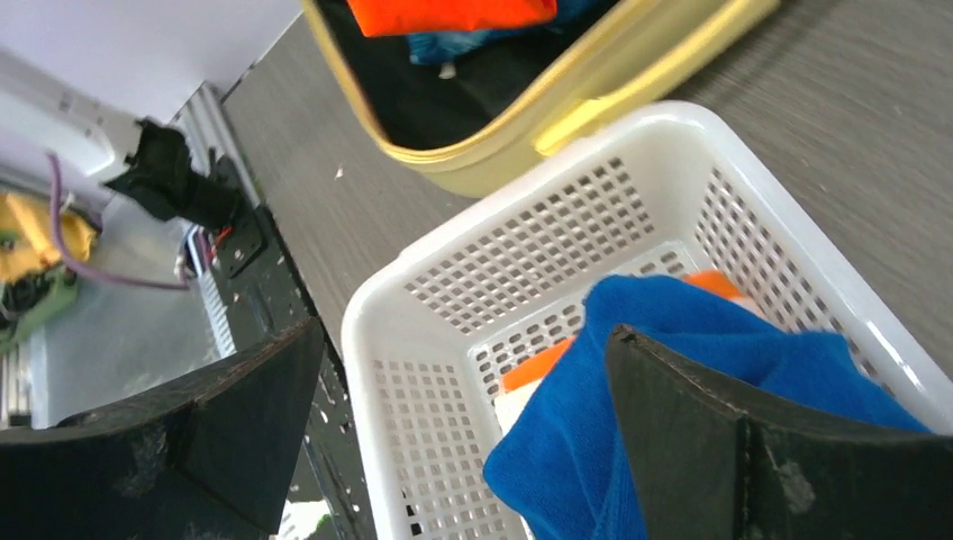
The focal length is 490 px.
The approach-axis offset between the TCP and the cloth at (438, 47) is 36.9 centimetres.
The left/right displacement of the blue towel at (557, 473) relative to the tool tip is 5.0 centimetres right.
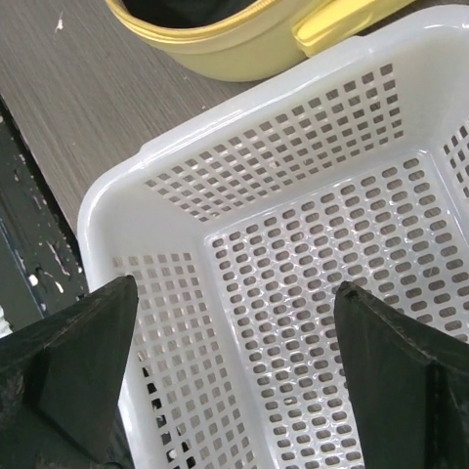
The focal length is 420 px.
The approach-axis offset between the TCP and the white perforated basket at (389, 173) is 15.4 centimetres.
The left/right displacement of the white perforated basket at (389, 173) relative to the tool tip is 11.2 centimetres right.
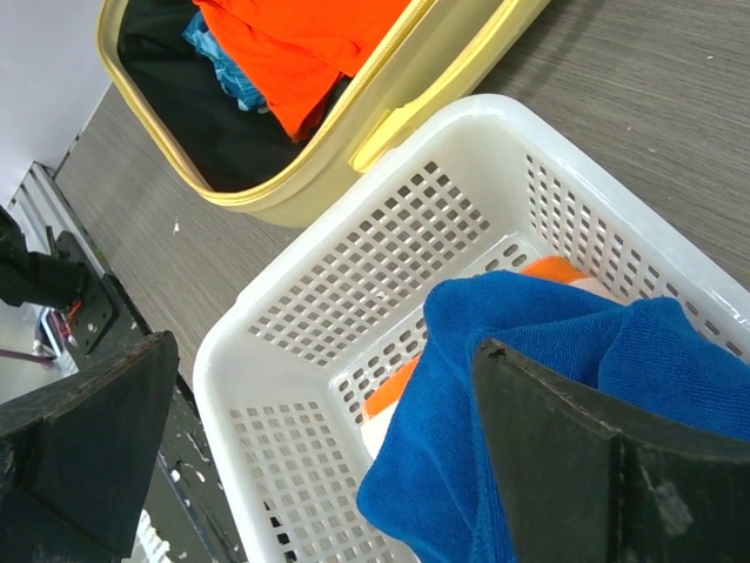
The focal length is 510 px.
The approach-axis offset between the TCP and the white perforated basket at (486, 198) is 16.4 centimetres.
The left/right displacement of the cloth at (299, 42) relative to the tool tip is 2.4 centimetres left.
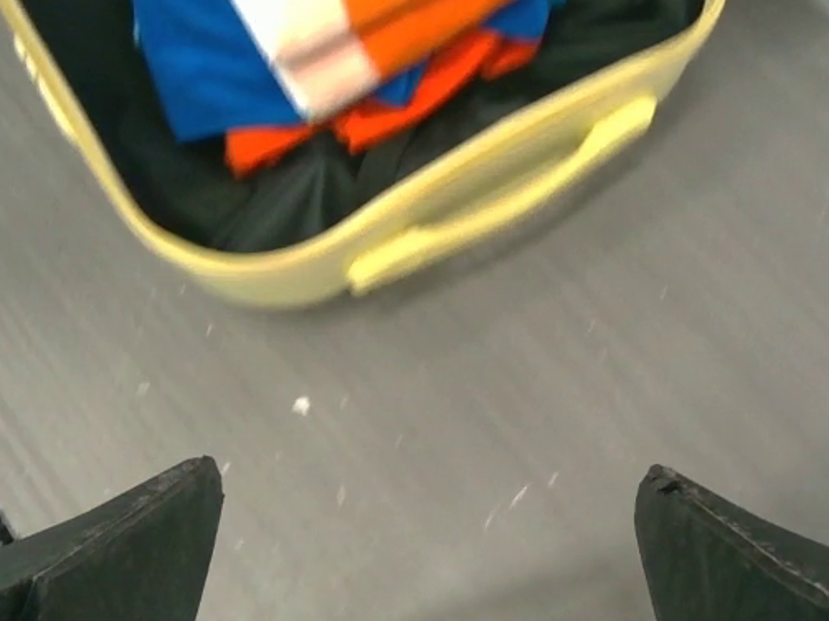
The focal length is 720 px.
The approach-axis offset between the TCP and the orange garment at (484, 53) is 38.4 centimetres.
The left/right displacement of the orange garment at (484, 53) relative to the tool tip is 3.4 centimetres right.
